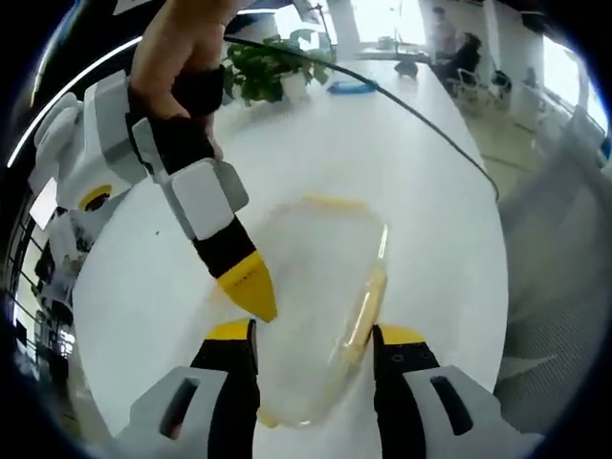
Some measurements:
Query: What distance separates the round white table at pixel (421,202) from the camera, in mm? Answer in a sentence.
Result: The distance from the camera to the round white table at pixel (421,202) is 235 millimeters.
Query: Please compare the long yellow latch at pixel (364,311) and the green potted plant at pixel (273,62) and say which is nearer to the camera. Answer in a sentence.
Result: Between the long yellow latch at pixel (364,311) and the green potted plant at pixel (273,62), the lens is nearest to the long yellow latch.
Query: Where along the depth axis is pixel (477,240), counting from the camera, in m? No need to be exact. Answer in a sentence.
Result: From the lens, pixel (477,240) is about 0.18 meters away.
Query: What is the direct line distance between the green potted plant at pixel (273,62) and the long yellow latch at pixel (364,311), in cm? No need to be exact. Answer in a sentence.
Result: The distance of the green potted plant at pixel (273,62) from the long yellow latch at pixel (364,311) is about 63 centimeters.
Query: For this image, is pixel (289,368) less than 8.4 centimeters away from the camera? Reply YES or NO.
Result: NO
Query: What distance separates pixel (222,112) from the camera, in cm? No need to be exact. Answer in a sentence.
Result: From where the picture was taken, pixel (222,112) is about 90 centimeters away.
